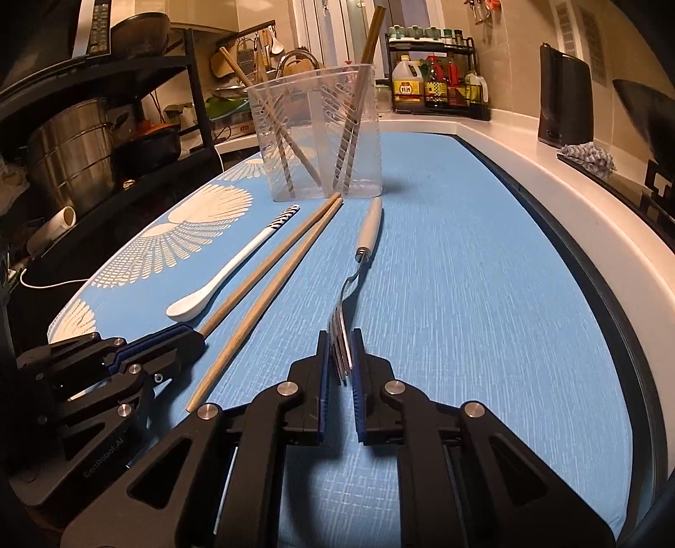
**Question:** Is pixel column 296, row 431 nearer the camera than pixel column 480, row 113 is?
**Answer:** Yes

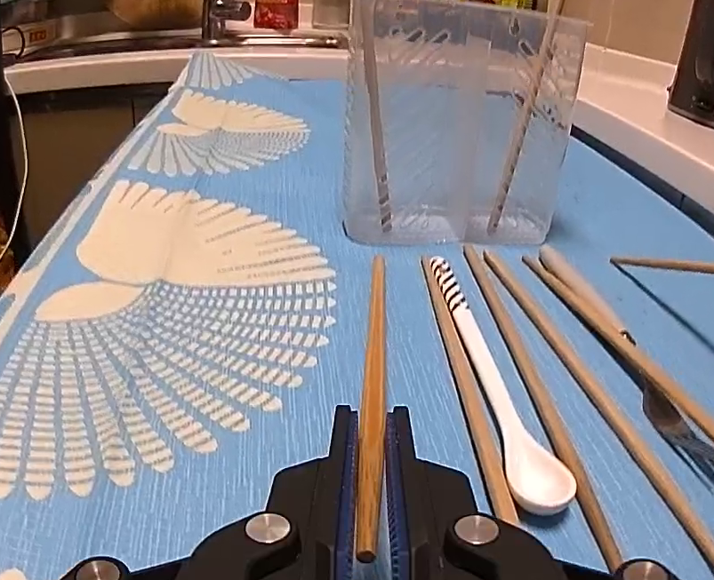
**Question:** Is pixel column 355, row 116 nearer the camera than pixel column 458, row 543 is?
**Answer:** No

